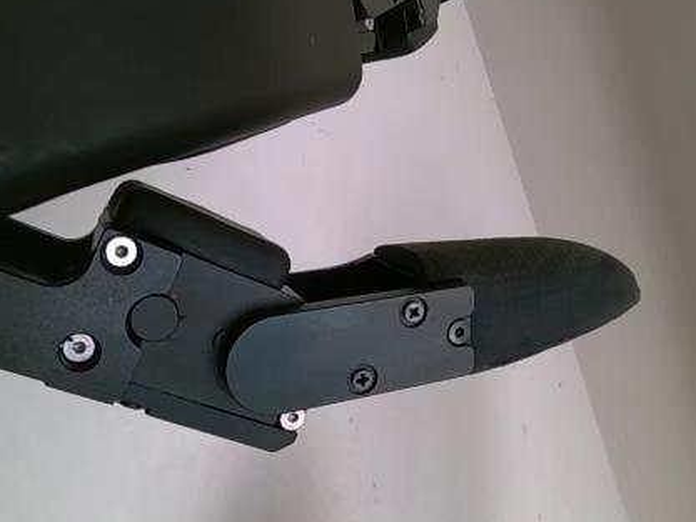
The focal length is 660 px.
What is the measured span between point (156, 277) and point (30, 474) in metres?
0.129

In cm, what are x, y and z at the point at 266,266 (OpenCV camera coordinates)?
(-1.0, 0.1, 8.3)

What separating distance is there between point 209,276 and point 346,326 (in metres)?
0.019

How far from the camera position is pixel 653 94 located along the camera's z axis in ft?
1.624

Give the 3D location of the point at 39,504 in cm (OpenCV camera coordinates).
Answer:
(-8.4, 6.6, 17.4)

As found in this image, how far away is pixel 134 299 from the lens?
0.249 feet

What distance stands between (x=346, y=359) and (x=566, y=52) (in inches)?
19.20

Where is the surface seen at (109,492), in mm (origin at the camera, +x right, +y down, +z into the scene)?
(-71, 69, 193)

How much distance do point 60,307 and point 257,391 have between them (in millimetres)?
26

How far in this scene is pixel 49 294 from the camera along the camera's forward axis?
7.2 centimetres

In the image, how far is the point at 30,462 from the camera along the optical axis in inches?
6.84

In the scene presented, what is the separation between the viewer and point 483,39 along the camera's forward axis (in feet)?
1.765

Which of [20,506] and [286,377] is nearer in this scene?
[286,377]

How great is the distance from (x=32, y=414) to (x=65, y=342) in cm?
12.1

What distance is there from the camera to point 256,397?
8.4 cm

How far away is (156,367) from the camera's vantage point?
79 millimetres

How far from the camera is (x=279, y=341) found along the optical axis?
3.27 inches

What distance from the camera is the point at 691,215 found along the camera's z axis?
1.708ft
